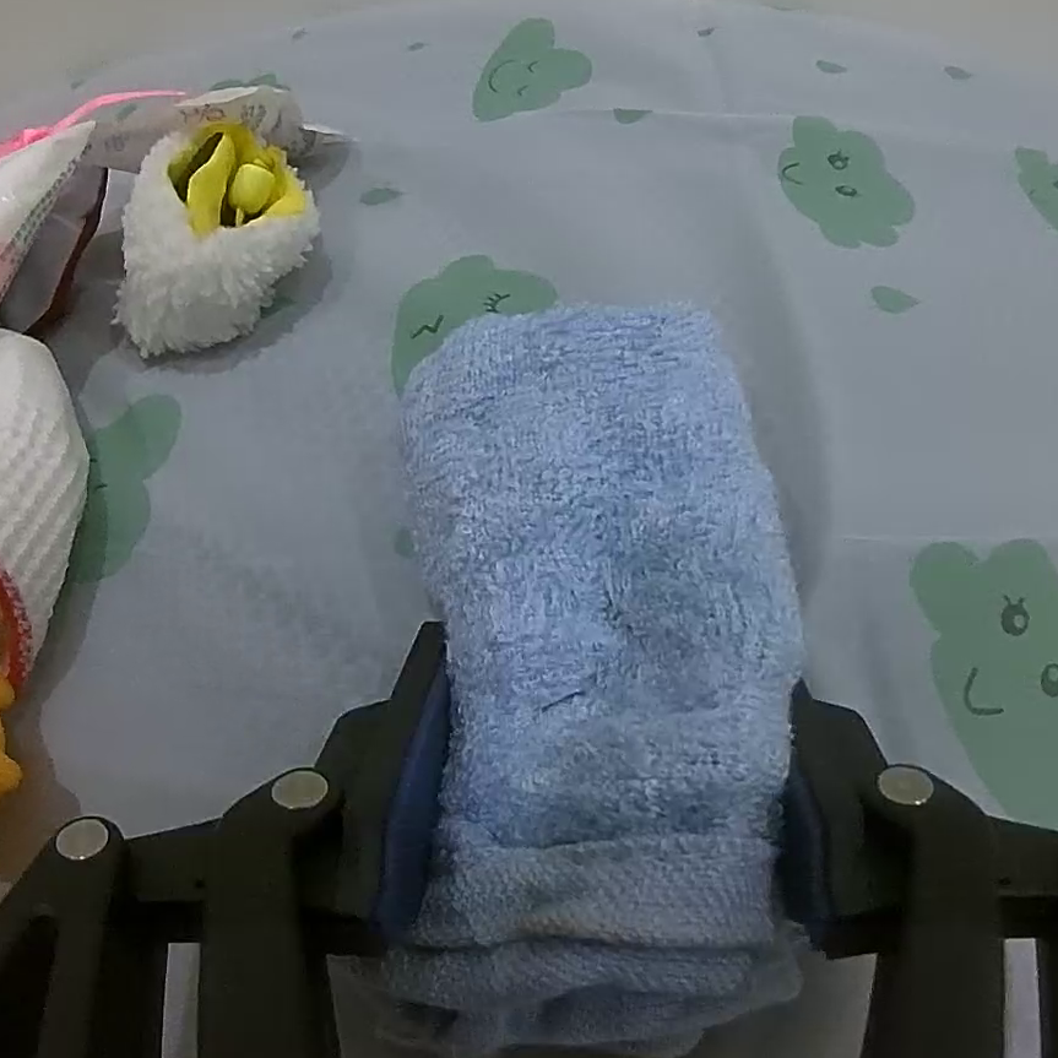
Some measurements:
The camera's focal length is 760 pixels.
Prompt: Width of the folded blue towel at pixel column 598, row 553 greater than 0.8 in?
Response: yes

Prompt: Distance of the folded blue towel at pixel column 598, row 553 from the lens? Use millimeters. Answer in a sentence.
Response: The folded blue towel at pixel column 598, row 553 has a depth from the camera of 102 mm.

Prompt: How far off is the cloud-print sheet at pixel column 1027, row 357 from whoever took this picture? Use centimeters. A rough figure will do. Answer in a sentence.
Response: The range from the camera to the cloud-print sheet at pixel column 1027, row 357 is 17 cm.

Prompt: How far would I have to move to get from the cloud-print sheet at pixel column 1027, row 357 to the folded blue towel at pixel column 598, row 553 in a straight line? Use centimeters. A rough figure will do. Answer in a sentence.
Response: Measured in 3D, the distance from the cloud-print sheet at pixel column 1027, row 357 to the folded blue towel at pixel column 598, row 553 is 13 cm.

